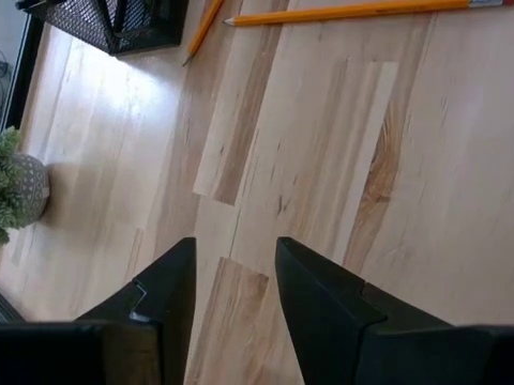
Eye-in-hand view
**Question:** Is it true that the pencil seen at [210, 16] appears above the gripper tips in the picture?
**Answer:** Yes.

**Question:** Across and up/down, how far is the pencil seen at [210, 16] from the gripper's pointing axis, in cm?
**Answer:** Left: 1.2 centimeters, then up: 9.9 centimeters.

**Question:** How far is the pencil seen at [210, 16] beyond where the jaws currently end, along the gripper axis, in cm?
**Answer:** 23.2 centimeters.

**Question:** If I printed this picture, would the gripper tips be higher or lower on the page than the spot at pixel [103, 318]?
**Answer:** Higher.

